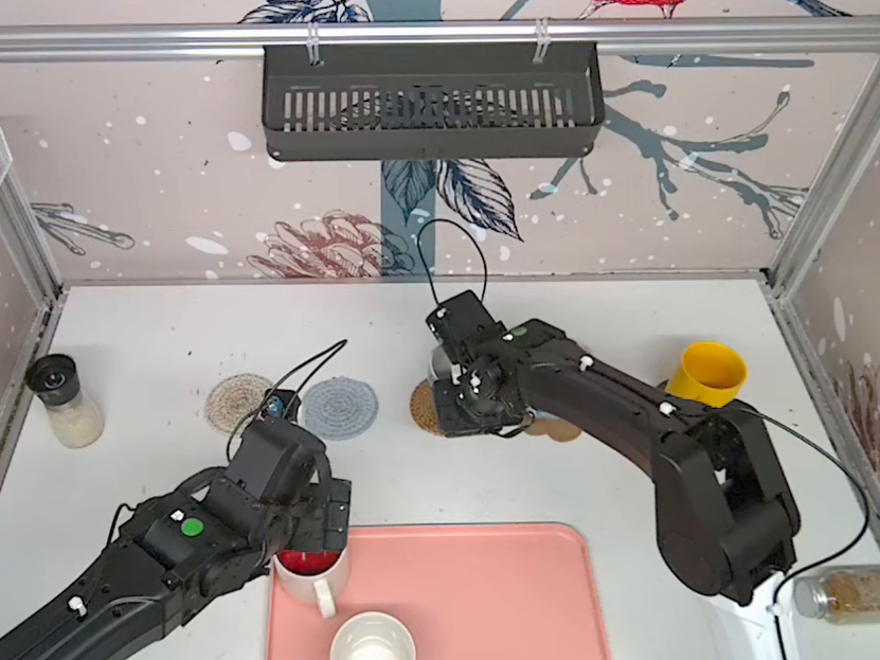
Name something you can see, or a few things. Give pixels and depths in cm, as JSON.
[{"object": "clear jar with grains", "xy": [867, 594], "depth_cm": 85.0}, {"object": "black hanging basket", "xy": [427, 104], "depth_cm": 107.3}, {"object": "white mug purple handle", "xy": [372, 658], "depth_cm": 84.6}, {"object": "black-lid spice jar", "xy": [53, 379], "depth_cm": 97.4}]
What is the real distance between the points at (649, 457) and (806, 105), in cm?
72.1
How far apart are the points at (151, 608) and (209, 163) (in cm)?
76.7
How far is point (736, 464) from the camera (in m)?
0.60
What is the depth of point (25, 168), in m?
1.11
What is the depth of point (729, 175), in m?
1.14
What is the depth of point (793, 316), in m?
1.25
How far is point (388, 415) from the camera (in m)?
1.07
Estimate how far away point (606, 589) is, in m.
0.91
